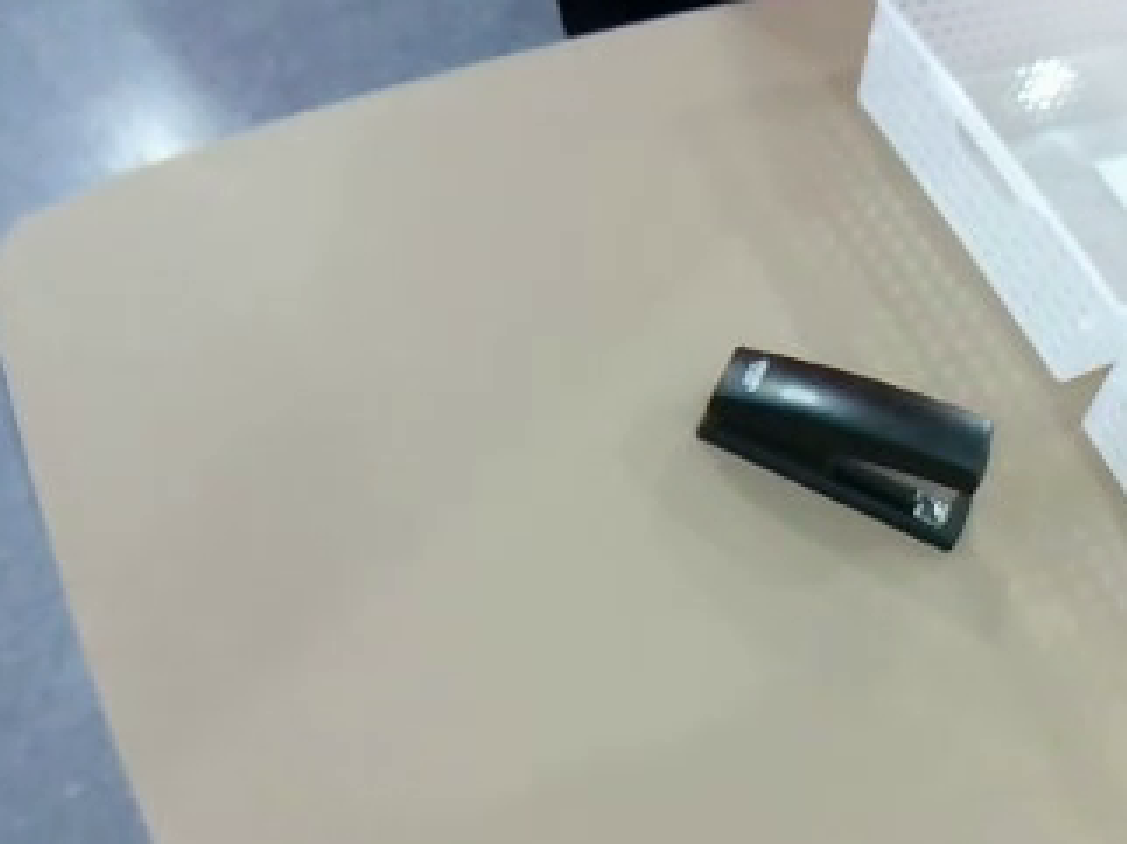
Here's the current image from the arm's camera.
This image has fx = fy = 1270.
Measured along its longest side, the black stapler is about 109 mm.
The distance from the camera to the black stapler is 495 mm.
